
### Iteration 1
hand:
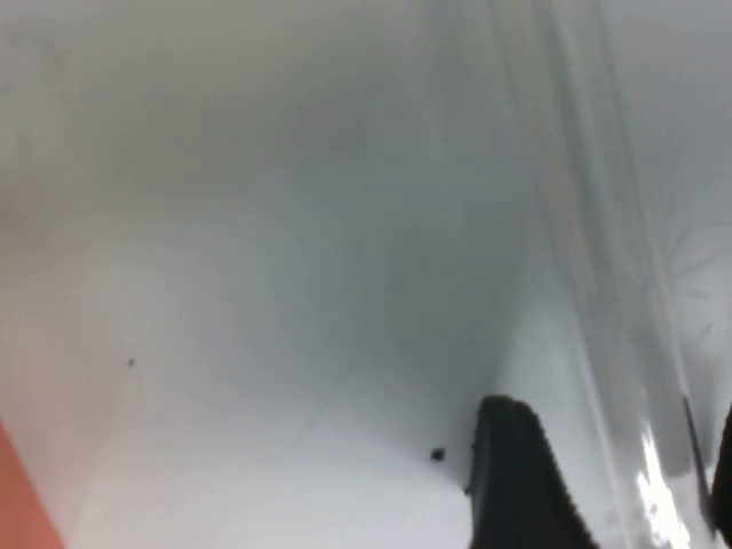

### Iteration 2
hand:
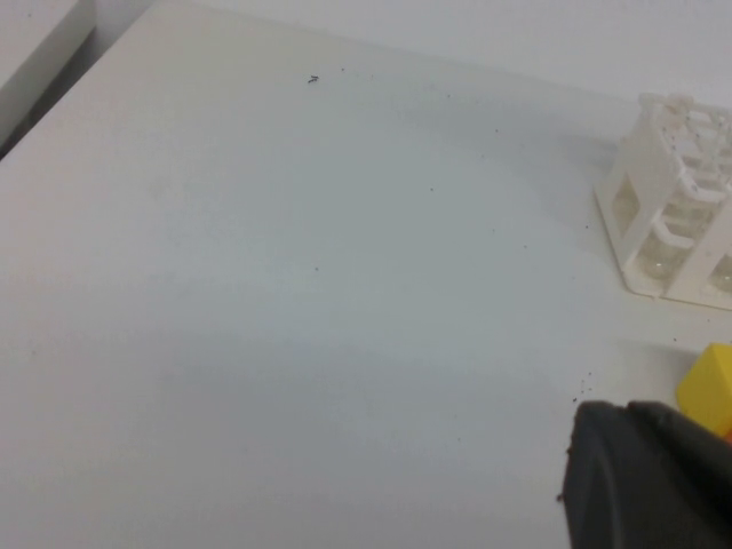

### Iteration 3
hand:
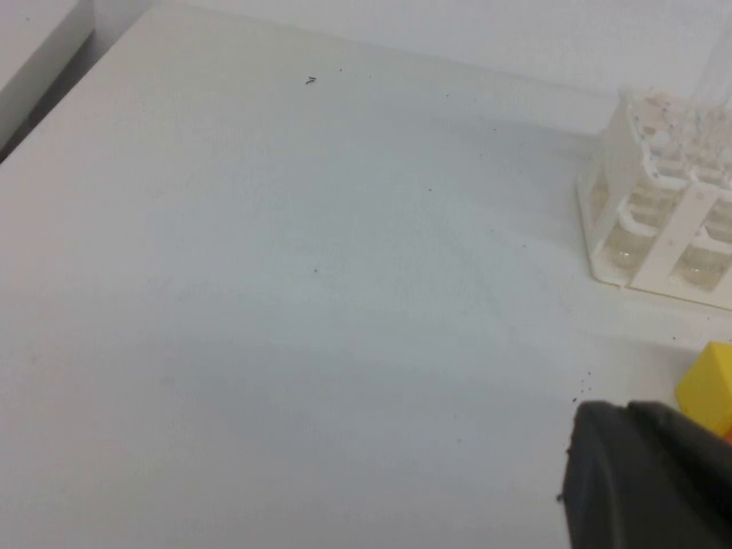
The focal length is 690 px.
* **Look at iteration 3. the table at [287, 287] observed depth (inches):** 14.0
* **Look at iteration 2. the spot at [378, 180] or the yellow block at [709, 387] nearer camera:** yellow block at [709, 387]
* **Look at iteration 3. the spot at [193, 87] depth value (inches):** 20.7
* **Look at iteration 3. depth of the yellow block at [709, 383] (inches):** 12.5
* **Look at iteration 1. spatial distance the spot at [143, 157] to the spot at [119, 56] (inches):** 0.5
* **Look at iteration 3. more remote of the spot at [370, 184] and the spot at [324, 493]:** spot at [370, 184]
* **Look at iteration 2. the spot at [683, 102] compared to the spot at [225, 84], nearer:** spot at [683, 102]
